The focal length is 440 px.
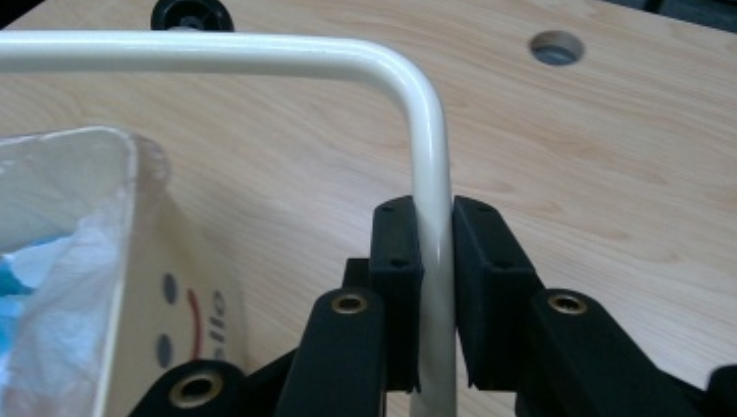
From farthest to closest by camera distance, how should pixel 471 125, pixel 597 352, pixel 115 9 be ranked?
pixel 115 9 > pixel 471 125 > pixel 597 352

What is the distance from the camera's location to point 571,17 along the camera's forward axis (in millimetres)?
419

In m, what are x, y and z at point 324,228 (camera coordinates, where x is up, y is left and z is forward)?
(-0.015, 0.032, 0.330)

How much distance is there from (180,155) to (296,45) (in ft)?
0.983

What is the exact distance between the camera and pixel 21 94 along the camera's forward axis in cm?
45.2

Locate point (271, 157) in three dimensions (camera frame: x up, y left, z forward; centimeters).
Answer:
(4.2, 8.0, 37.2)

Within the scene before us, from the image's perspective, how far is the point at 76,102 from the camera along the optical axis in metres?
0.437

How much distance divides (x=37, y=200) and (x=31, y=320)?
0.095 metres

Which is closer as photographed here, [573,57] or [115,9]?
[573,57]

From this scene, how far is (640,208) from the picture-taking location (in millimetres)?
307

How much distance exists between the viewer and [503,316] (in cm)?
7.6

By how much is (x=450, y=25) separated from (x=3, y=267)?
39.5 centimetres

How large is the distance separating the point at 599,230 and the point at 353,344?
0.289 m

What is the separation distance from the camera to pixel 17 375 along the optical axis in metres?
0.152

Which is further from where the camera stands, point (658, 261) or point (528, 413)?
point (658, 261)

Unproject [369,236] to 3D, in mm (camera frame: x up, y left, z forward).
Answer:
(-21, -1, 322)

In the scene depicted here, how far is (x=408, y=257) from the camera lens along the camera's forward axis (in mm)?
81

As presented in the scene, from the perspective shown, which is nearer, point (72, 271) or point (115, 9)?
point (72, 271)

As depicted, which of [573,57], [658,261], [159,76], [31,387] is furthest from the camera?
[159,76]

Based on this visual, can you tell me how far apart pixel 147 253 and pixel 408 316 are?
0.484ft

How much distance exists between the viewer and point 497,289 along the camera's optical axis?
7.5cm

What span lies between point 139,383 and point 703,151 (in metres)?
0.391

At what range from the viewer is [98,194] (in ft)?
0.757
